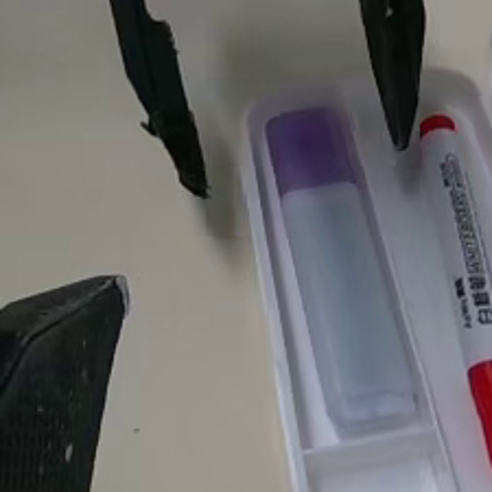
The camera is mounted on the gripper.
- Reading the image from left to right, which do you come to first, the red marker at (464, 250) or the purple marker at (346, 298)?
- The purple marker.
- Pushing the purple marker at (346, 298) in a straight line until it touches the red marker at (464, 250): which way does the purple marker at (346, 298) travel in the camera's view, left or right?
- Right.
